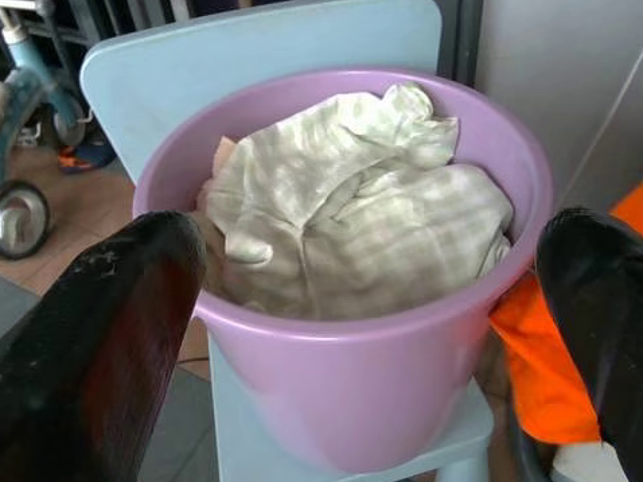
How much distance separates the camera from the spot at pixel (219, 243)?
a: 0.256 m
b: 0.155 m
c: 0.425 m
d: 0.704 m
c
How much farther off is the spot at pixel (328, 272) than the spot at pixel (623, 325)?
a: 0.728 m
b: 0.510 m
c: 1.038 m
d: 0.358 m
d
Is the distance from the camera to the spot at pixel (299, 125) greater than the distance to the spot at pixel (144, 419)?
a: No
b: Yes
b
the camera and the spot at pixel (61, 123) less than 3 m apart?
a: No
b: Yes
b
